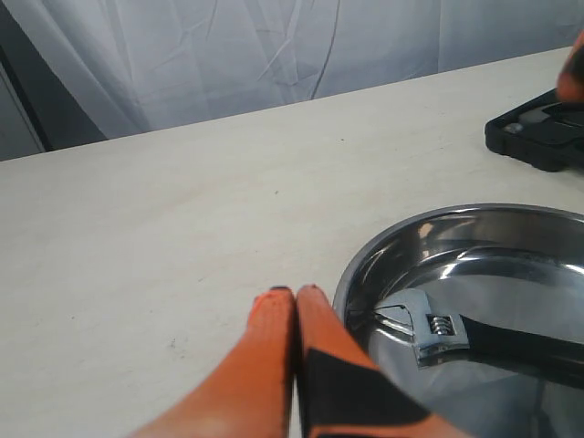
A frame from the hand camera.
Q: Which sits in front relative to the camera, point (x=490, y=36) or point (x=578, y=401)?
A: point (x=578, y=401)
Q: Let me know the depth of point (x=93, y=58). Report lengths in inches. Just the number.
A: 27.3
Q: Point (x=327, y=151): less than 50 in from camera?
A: yes
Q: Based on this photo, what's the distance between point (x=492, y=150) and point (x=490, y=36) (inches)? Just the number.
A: 15.1
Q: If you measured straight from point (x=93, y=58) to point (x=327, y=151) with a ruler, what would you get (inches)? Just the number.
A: 15.9
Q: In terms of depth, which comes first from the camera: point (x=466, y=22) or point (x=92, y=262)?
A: point (x=92, y=262)
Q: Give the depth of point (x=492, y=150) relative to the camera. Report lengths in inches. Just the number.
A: 19.7
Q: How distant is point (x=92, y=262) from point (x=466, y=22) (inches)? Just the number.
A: 27.1
